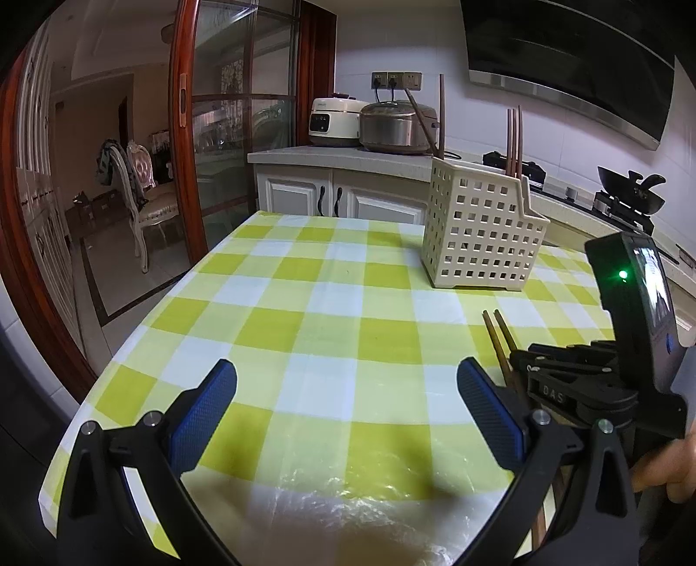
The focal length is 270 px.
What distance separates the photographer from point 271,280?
0.32 m

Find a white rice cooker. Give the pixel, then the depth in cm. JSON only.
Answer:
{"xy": [333, 121], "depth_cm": 94.5}

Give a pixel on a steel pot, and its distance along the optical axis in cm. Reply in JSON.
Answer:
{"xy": [398, 127], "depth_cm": 78.8}

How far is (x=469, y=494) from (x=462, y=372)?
9.9 cm

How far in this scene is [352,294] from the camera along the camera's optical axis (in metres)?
0.30

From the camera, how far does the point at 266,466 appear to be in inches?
5.44

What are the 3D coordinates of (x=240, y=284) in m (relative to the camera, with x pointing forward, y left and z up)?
(0.309, 0.129, 0.002)

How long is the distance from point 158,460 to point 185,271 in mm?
2043

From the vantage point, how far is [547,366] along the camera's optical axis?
0.15 metres

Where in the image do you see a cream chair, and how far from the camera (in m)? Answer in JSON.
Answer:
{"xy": [159, 208], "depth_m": 1.617}

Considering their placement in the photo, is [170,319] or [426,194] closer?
[170,319]

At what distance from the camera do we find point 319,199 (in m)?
0.87

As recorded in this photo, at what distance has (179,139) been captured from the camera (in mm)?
742

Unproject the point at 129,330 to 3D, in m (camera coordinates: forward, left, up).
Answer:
(1.176, 1.272, -0.254)

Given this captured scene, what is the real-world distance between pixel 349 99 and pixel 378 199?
0.57 meters

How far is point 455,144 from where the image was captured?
102.0 centimetres

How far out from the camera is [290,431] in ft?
0.54

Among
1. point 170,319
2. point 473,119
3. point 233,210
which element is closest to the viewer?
point 170,319

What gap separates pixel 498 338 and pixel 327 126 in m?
1.04

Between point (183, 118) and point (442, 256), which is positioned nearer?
point (442, 256)
